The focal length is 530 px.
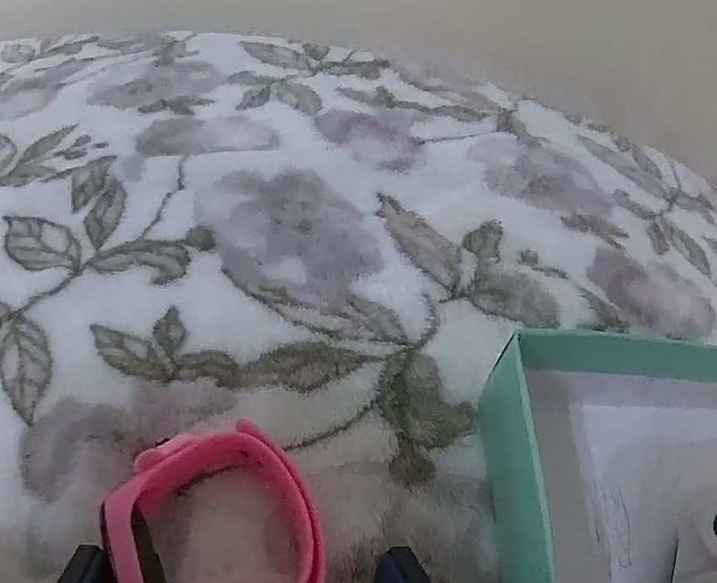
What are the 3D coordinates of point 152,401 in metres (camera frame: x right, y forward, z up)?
(-0.056, 0.135, -0.029)

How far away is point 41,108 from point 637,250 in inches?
12.33

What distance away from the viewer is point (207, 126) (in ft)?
0.778

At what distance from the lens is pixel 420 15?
1.057ft

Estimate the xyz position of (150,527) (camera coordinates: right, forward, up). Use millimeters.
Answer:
(-49, 110, -56)

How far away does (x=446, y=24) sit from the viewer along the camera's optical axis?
0.321m

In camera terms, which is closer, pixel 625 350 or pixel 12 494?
pixel 12 494

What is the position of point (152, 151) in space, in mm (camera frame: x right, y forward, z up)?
(-88, 218, 66)

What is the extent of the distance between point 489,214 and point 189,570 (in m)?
0.172

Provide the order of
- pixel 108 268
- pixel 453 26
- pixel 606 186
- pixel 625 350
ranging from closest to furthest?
pixel 625 350
pixel 108 268
pixel 606 186
pixel 453 26

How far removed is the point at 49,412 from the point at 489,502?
12.5 cm

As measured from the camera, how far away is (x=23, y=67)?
11.81 inches

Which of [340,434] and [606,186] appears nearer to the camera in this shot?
[340,434]

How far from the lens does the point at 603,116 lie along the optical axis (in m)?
0.329

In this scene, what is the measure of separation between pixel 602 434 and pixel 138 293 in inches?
6.04

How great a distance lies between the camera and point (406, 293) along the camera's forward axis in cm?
17.4

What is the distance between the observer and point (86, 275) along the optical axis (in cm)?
16.4

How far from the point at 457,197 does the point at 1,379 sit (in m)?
0.184

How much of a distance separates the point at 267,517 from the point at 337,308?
71 millimetres

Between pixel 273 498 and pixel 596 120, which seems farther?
pixel 596 120

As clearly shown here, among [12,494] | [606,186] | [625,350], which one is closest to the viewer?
[12,494]

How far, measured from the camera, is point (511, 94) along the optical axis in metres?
0.308

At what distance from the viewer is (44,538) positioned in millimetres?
103
